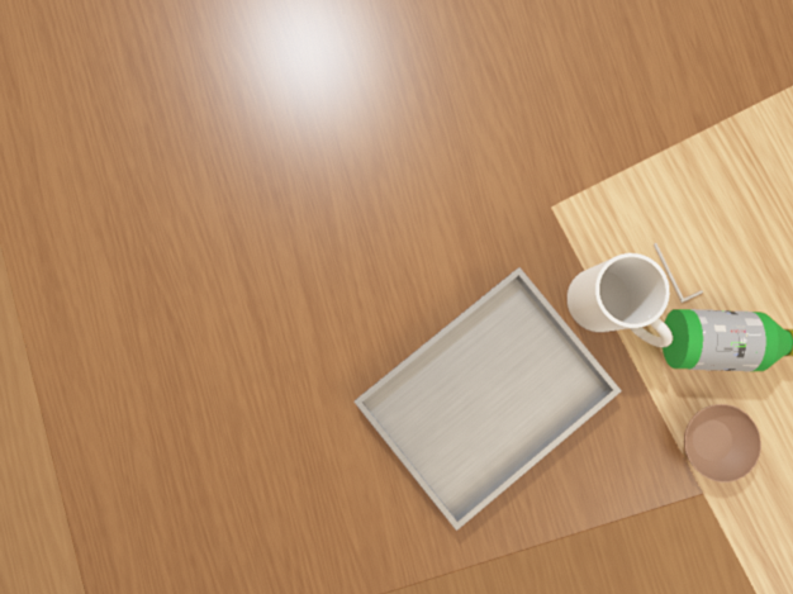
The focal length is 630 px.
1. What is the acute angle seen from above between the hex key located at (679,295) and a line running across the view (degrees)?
65°
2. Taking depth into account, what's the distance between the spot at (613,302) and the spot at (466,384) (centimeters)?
18.9 cm
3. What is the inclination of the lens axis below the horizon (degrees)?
84°
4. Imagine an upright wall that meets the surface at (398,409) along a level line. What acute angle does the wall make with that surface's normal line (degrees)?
0°
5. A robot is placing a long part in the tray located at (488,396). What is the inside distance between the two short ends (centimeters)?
21.7 cm
